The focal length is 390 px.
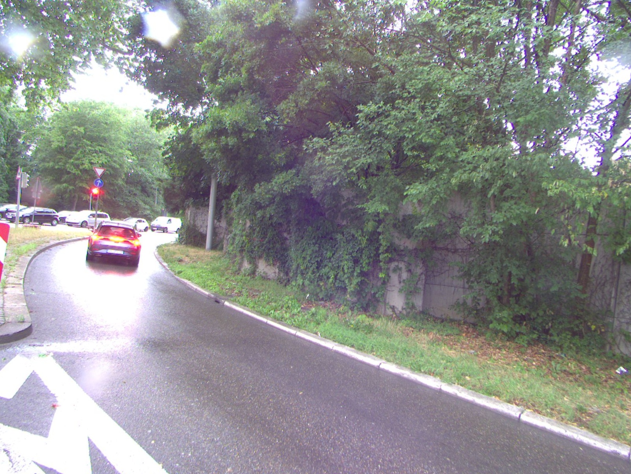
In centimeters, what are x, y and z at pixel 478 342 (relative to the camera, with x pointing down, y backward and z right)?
(191, -727, 308)

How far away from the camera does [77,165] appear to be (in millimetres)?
52760

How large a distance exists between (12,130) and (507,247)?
62.2 m

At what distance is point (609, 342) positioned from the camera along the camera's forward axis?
727cm

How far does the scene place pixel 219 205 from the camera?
24772 mm

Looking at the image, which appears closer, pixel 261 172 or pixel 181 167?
pixel 261 172

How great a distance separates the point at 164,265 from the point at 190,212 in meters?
9.96

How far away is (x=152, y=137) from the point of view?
63770 mm

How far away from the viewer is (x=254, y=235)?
1386 centimetres

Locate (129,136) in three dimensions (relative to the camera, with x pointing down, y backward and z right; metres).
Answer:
(-16.86, -68.81, -32.53)

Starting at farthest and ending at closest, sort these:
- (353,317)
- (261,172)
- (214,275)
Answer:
1. (214,275)
2. (261,172)
3. (353,317)

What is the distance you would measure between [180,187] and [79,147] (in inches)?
1502

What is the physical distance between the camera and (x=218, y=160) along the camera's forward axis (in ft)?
37.9

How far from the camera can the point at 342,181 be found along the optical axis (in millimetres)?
7775

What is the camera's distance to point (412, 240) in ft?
30.8

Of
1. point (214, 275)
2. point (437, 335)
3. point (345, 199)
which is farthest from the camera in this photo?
point (214, 275)

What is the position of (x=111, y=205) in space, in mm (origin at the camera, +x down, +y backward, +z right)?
(-5015, -64518, -33561)

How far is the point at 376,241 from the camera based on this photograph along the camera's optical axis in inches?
355

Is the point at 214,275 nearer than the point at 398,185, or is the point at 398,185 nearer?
the point at 398,185

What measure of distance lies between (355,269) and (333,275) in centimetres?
65

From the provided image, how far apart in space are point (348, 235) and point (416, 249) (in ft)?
5.59

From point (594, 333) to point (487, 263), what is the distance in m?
2.24
